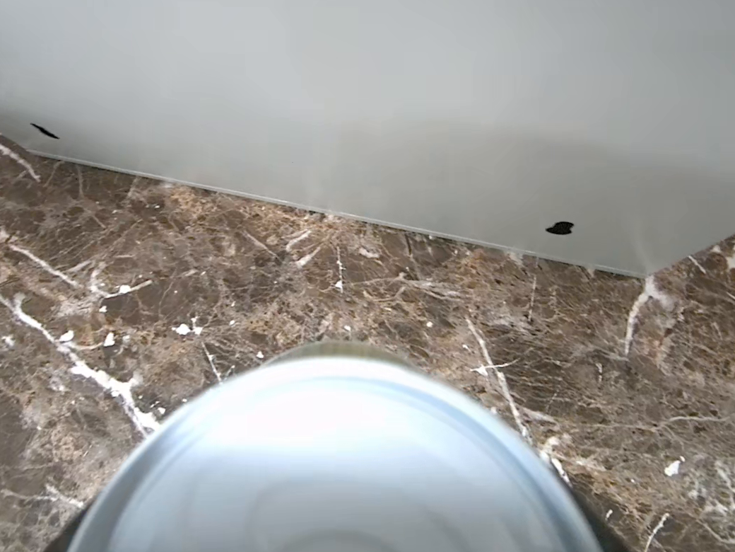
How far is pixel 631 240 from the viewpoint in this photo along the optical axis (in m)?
0.288

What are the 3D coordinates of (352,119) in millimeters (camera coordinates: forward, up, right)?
(222, 71, -8)

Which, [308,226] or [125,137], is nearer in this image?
[125,137]

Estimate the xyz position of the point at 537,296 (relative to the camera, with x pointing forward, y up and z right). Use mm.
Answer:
(356, -11, 121)

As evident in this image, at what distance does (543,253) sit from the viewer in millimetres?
350

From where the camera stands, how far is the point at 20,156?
424mm

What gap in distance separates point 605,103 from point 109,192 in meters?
0.394

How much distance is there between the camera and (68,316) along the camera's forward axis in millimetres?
386

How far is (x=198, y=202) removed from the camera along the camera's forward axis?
396mm

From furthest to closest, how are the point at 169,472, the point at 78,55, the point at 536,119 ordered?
1. the point at 78,55
2. the point at 536,119
3. the point at 169,472

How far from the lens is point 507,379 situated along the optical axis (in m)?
0.347

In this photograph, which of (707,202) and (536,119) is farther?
(707,202)

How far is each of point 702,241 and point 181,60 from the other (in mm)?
284

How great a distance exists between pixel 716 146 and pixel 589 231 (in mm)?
108

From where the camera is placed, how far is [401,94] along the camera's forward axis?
7.65 inches

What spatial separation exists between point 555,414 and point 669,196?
0.165 meters

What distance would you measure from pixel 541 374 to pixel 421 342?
0.273ft

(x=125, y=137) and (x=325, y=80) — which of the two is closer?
(x=325, y=80)

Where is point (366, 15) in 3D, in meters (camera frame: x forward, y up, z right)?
(0.153, 0.083, -0.001)

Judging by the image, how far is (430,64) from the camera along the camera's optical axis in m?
0.171

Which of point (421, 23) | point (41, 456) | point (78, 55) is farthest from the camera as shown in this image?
point (41, 456)

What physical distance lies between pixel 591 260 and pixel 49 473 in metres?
0.425

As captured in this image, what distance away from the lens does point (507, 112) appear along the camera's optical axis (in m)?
0.192
